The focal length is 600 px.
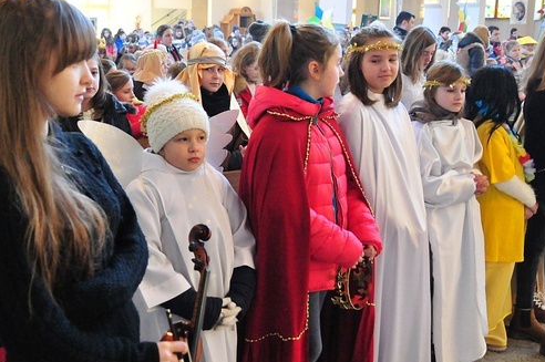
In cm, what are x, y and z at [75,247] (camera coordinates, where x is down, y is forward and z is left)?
(13, 113, 38)

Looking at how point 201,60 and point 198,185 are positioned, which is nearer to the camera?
point 198,185

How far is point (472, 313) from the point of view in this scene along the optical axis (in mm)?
2991

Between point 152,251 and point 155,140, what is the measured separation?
38 cm

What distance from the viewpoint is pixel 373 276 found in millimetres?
2481

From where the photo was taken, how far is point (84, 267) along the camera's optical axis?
115 cm

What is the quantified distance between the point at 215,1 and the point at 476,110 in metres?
23.1

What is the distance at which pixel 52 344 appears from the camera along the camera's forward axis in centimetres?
107

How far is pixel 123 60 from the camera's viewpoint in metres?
6.87

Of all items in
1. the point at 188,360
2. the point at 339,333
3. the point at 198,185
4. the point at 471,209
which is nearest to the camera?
the point at 188,360

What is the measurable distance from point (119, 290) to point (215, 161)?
4.43 feet

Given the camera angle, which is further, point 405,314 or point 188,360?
point 405,314

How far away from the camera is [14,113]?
1.06m

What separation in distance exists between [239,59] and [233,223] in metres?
2.10

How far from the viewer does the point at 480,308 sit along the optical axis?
3.02 meters

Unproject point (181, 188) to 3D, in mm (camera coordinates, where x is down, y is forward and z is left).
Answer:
(26, 1964, 304)

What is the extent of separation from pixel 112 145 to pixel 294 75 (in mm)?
732

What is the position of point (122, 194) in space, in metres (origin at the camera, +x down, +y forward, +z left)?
(0.03, 1.37, 0.35)

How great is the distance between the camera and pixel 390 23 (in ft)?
78.5

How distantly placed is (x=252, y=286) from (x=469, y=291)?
4.43 ft

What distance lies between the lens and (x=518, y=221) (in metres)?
3.20

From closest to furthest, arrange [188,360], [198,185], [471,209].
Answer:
1. [188,360]
2. [198,185]
3. [471,209]

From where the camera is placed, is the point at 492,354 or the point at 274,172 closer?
the point at 274,172
